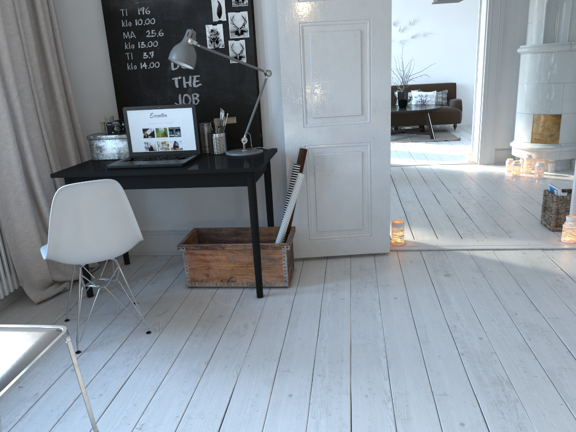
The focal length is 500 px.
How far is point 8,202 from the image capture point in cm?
273

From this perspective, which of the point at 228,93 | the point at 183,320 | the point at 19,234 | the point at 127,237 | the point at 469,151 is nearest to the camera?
the point at 127,237

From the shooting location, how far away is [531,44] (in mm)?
5342

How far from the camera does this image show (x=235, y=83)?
3.16 m

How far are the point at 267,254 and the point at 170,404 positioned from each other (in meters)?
1.13

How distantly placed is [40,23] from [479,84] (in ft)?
15.8

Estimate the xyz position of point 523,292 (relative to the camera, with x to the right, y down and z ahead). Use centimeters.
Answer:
(129, 37, 273)

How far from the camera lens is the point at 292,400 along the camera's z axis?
1946 millimetres

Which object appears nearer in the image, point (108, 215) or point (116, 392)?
point (116, 392)

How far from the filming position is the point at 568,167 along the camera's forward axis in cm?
557

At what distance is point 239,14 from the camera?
9.94 ft

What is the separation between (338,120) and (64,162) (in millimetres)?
1756

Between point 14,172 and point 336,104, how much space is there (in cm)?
187

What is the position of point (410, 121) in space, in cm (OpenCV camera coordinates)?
(220, -186, 896)

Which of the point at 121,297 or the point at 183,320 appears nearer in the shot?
the point at 183,320

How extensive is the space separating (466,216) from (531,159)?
6.21 feet

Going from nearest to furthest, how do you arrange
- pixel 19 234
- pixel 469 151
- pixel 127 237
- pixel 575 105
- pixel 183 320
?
1. pixel 127 237
2. pixel 183 320
3. pixel 19 234
4. pixel 575 105
5. pixel 469 151

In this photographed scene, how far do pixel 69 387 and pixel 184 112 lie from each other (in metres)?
1.61

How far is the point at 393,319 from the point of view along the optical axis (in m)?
2.52

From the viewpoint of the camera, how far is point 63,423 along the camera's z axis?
6.18 ft

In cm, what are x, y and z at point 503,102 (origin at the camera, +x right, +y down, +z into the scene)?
(255, -145, 589)

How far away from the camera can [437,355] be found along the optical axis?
219 cm

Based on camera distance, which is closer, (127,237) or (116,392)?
(116,392)
